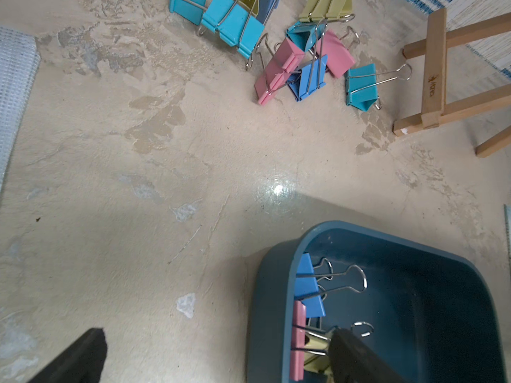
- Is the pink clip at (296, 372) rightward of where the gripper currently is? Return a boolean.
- true
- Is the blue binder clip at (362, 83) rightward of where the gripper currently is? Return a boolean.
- true
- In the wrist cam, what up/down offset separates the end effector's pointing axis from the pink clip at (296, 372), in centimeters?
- 8.7 centimetres down
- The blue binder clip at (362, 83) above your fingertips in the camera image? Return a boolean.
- true
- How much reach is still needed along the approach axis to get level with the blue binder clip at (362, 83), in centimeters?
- 27.6 centimetres
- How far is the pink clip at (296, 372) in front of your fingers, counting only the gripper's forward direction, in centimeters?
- 3.7 centimetres
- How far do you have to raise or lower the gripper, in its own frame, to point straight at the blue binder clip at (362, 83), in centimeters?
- 8.2 centimetres up
